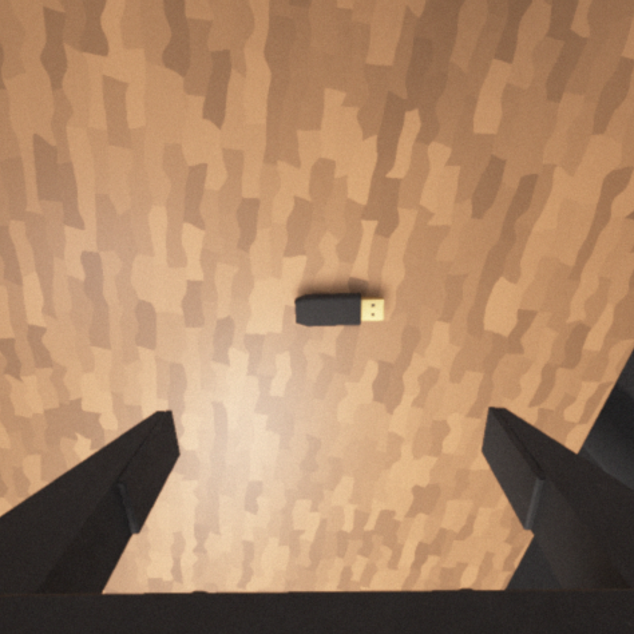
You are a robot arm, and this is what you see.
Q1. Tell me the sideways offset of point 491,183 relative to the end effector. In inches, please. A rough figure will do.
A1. right: 3 inches

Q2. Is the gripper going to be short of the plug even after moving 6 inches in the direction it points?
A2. no

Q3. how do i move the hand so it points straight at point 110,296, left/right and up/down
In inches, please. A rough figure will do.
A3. left: 5 inches, then up: 0 inches

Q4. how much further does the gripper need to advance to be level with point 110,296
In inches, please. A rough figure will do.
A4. about 4 inches

